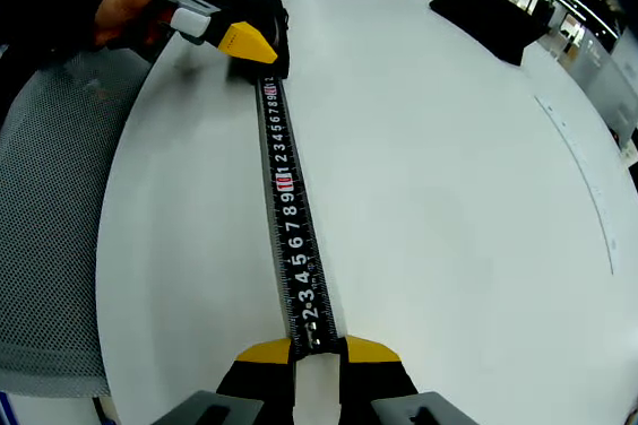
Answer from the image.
The width of the tape measure at pixel column 299, row 268 is 2 centimetres.
